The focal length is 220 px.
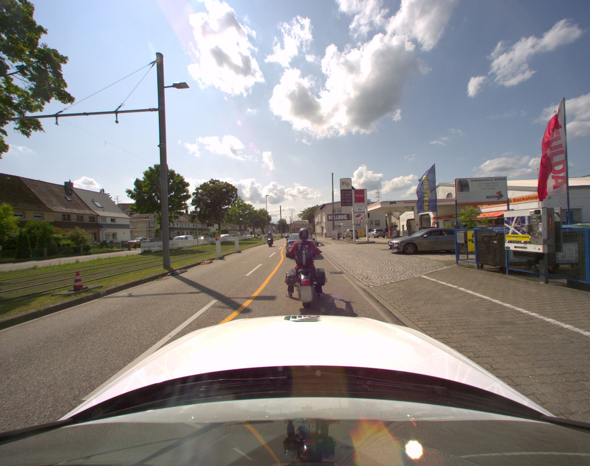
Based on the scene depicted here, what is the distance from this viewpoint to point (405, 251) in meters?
12.3

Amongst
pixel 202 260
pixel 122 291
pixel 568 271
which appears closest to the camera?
pixel 568 271

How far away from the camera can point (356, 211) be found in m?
25.6

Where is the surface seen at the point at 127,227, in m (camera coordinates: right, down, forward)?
(-32.55, -0.77, 41.91)

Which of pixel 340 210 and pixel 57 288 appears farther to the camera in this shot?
pixel 340 210

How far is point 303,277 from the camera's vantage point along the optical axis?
4.72 m

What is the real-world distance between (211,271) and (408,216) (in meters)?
45.1

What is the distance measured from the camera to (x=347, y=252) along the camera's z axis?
48.5 ft

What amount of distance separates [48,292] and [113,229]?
41427 millimetres

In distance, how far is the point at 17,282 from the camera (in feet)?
27.9

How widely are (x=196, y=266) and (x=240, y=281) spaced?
5.82m

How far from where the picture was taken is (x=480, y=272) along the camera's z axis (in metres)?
6.77

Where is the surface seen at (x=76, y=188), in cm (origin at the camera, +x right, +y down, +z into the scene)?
(-3783, -716, 3743)

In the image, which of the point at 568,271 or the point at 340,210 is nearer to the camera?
the point at 568,271

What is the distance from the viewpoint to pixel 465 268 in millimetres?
7381

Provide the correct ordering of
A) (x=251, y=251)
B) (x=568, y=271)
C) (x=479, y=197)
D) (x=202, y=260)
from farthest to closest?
(x=251, y=251)
(x=202, y=260)
(x=479, y=197)
(x=568, y=271)

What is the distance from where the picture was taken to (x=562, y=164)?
845 cm

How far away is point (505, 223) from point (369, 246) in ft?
43.6

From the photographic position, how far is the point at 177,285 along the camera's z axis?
703 centimetres

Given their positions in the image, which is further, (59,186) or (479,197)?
(59,186)

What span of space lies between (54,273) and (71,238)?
17737 mm

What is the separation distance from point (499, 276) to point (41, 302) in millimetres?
11651

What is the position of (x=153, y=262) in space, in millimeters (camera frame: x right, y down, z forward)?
(-9147, 1927, 13881)
